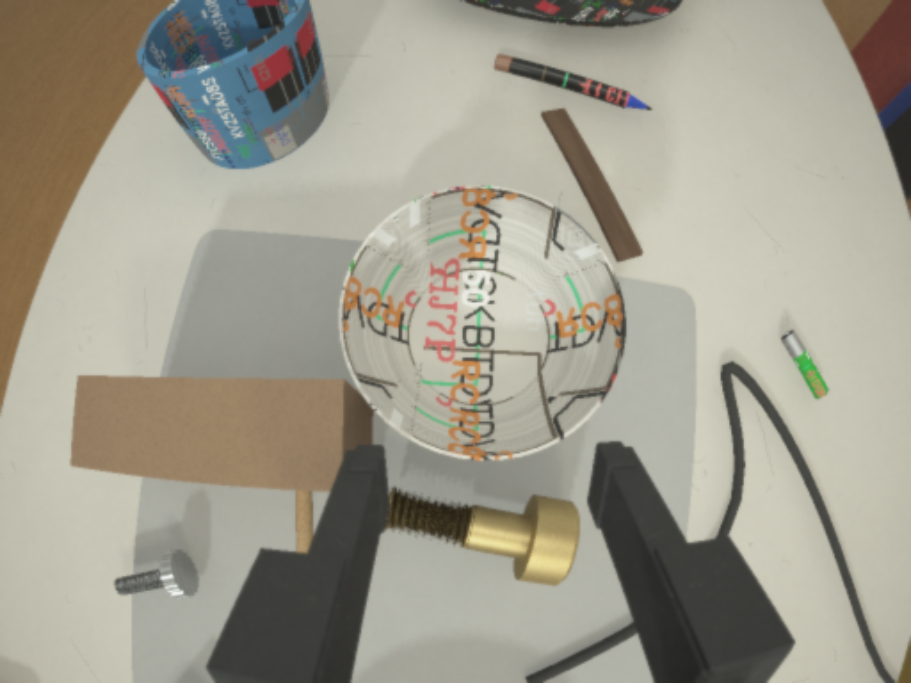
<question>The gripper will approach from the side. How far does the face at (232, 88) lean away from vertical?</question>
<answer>Approximately 0 deg.</answer>
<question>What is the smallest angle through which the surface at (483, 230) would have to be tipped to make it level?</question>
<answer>Approximately 54 deg.</answer>
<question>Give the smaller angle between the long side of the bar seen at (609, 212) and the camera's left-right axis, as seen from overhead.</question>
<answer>Approximately 71 deg.</answer>
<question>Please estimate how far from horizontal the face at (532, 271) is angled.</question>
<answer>Approximately 51 deg.</answer>
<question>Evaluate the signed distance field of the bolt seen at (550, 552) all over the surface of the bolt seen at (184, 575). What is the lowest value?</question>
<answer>Approximately 10.5 centimetres.</answer>
